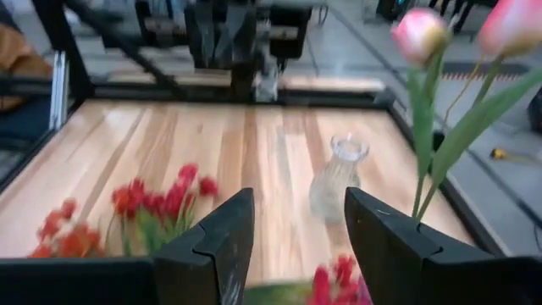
What's the depth to the spot at pixel (212, 235) in inches? Tell me briefly.
Close to 2.6 inches.

What distance is the spot at pixel (63, 213) from the camera at in inches? Tell me briefly.
Roughly 13.9 inches.

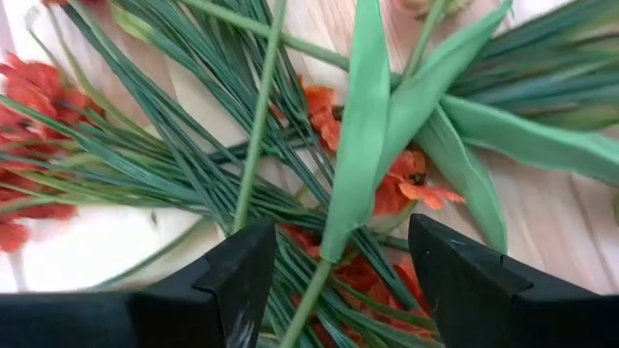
What's the depth to the spot at pixel (337, 91) in inches? Tell me briefly.
Close to 6.2 inches.

What distance is the spot at pixel (545, 182) from the camera at in inches? Tell me briefly.
Roughly 5.5 inches.

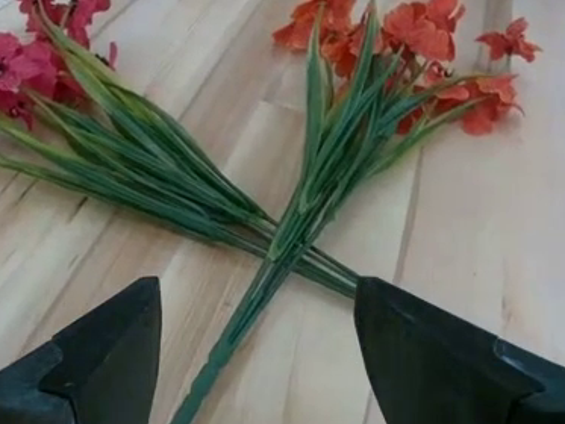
What's the depth to the spot at pixel (217, 41) in inches? Tell me briefly.
Close to 12.1 inches.

What distance is the spot at pixel (12, 18) from the camera at in inches? Tell me briefly.
Roughly 11.6 inches.

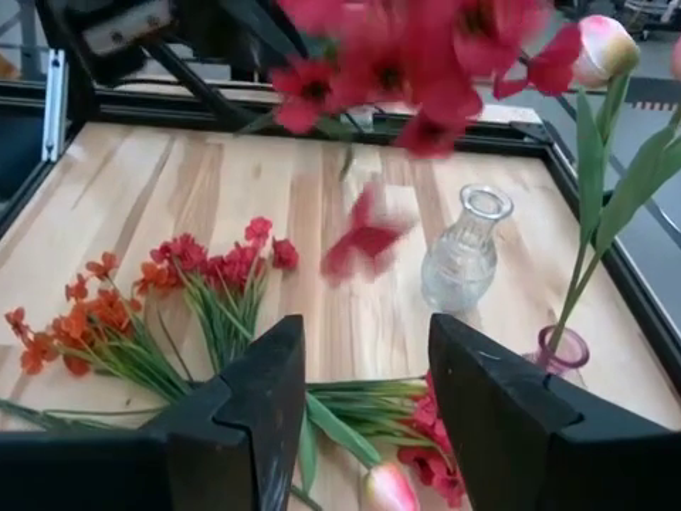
What's the depth to the spot at pixel (223, 29) in inches? Tell me briefly.
Close to 9.9 inches.

What distance is the spot at pixel (231, 168) from the camera at in inches? Tell me briefly.
Roughly 26.5 inches.

